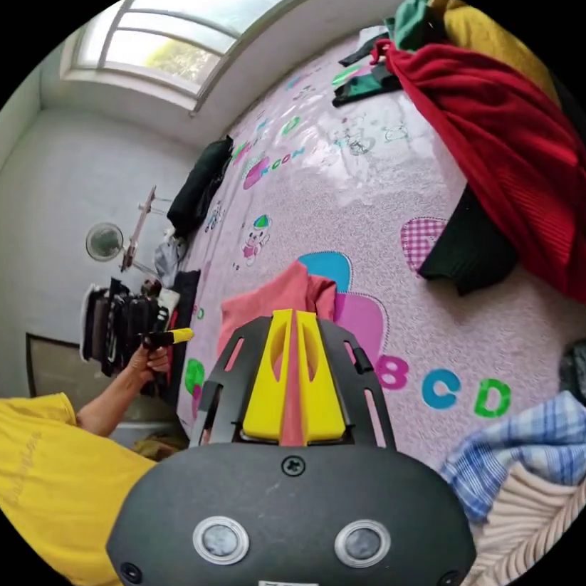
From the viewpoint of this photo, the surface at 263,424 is 5.6 cm away.
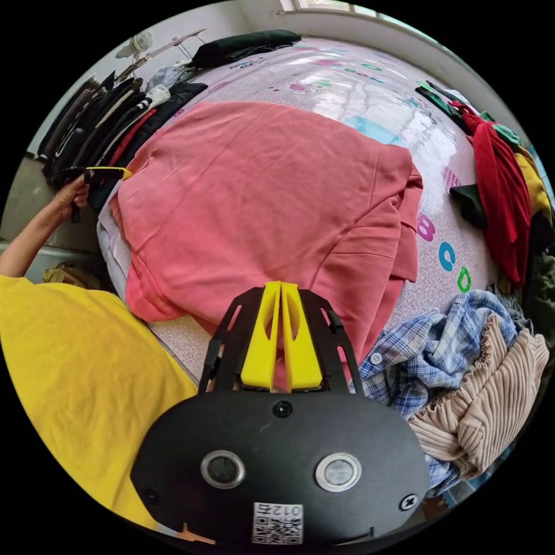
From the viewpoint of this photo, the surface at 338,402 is 4.5 cm away.
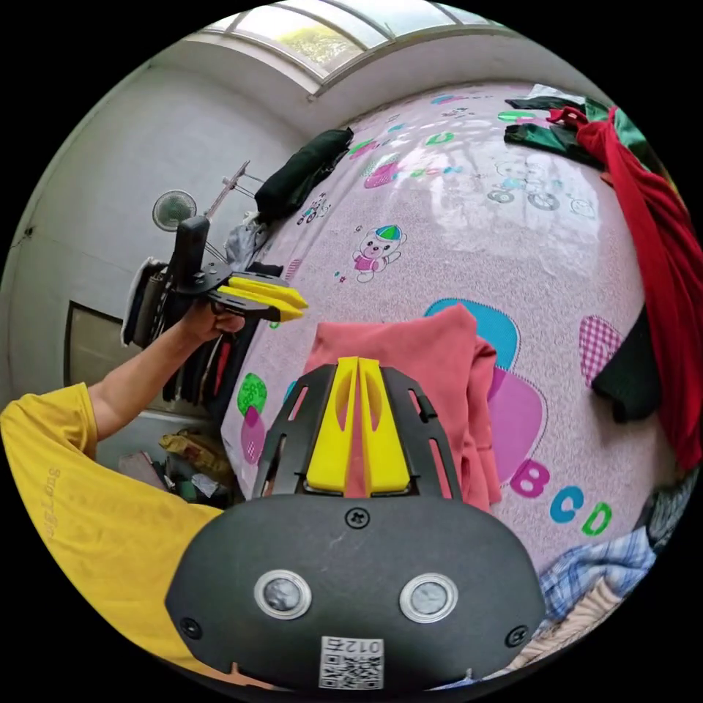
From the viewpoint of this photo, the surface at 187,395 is 50.0 cm away.
